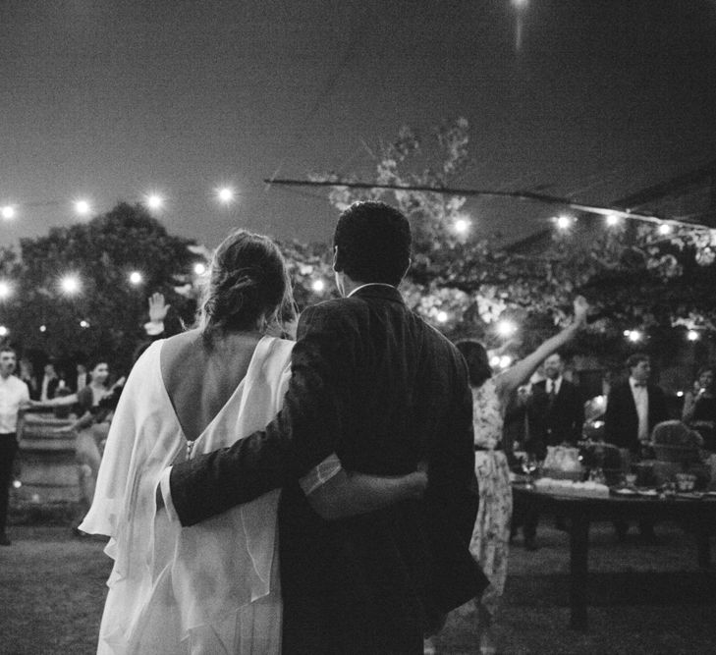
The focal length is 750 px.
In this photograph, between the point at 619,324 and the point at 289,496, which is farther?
the point at 619,324

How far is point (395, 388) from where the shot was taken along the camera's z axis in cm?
192

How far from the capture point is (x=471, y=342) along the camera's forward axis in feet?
15.0

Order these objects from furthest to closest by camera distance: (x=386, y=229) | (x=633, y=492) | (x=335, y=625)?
(x=633, y=492)
(x=386, y=229)
(x=335, y=625)

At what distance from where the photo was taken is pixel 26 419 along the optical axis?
930 centimetres

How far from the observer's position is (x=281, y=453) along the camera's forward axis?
169 cm

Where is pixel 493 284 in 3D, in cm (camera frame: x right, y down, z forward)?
(179, -57, 991)

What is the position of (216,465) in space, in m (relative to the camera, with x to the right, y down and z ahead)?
(-0.33, 0.32, 1.75)

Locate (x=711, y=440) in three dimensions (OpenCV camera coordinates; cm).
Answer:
(516, 165, 1097)

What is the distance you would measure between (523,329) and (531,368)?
11.8m

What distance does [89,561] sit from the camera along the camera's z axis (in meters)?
6.86

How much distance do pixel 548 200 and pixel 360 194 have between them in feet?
21.5

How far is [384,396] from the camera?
1.90 meters

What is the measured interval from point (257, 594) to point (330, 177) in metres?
11.0

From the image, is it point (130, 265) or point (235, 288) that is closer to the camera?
point (235, 288)

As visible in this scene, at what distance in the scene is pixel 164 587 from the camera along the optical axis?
1.88 metres

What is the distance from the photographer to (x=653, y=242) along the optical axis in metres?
10.2

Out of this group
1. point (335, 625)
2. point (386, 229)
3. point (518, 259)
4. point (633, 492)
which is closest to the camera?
point (335, 625)

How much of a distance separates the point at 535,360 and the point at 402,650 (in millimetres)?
2819

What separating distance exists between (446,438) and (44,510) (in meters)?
8.57

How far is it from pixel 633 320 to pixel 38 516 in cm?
790

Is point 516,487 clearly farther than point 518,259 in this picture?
No

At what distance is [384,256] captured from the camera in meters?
2.11
